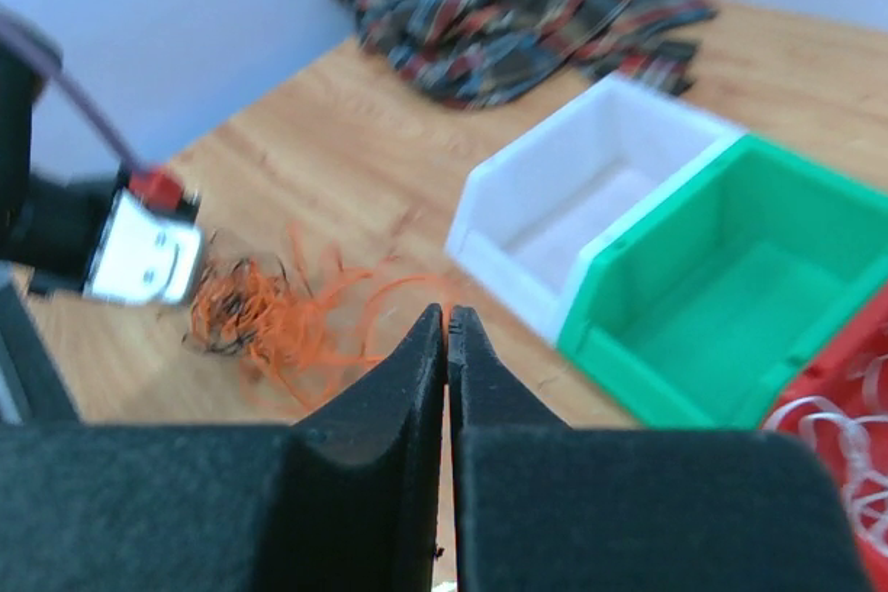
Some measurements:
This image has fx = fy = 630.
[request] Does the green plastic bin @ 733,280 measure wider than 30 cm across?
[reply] no
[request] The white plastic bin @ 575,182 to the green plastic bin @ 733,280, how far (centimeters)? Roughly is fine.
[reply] approximately 14 cm
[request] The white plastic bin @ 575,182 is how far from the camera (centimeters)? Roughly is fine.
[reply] approximately 50 cm
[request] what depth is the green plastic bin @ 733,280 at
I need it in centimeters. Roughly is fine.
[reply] approximately 42 cm
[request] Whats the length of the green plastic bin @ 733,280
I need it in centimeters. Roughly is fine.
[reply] approximately 18 cm
